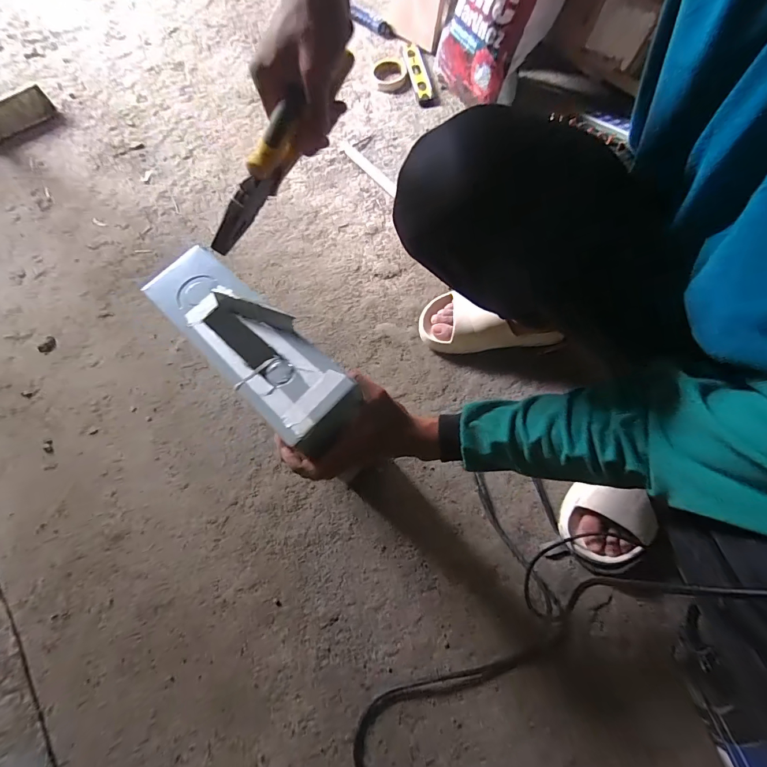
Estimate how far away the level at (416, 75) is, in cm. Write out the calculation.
Opposite edges: (408, 43), (428, 105)
Physical span ≈ 16.2 cm
Apparent span = √((428 - 408)² + (105 - 43)²) = 65 px
Focal length ≈ 370 px
Depth = focal length · physical span / apparent span = 370 · 16.2 / 65 = 92.2 cm
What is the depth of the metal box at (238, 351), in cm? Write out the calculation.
Opposite edges: (173, 262), (339, 435)
Physical span ≈ 24.3 cm
Apparent span = √((339 - 173)² + (435 - 262)²) = 240 px
Depth = focal length · physical span / apparent span = 370 · 24.3 / 240 = 37.5 cm
